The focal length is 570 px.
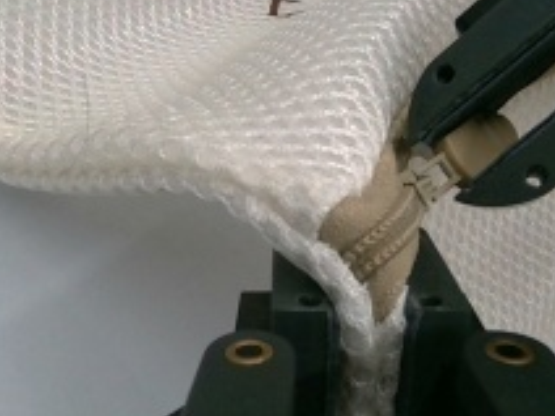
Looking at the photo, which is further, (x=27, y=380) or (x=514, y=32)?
(x=27, y=380)

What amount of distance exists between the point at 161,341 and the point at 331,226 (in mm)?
65

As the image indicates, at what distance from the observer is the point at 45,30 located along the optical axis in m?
0.130

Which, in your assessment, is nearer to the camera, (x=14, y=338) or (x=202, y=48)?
(x=14, y=338)

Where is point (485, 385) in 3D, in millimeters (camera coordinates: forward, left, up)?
(60, -22, -19)

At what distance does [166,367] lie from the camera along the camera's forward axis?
118 mm

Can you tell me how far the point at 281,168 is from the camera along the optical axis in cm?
7.2

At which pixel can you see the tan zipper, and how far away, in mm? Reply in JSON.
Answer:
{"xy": [383, 236], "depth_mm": 73}

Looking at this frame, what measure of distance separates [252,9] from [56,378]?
0.435 ft

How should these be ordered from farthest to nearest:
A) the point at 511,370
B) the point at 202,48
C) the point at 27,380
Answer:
the point at 202,48 > the point at 27,380 > the point at 511,370

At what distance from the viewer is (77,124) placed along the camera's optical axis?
116 mm

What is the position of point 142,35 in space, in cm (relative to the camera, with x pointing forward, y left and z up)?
(15.8, 3.7, 4.7)

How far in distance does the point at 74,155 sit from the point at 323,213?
41 millimetres

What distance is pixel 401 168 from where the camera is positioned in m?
0.082

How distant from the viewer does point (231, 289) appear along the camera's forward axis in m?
0.135

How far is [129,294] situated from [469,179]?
77mm

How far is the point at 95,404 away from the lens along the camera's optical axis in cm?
10.9

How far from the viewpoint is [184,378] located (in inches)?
4.67
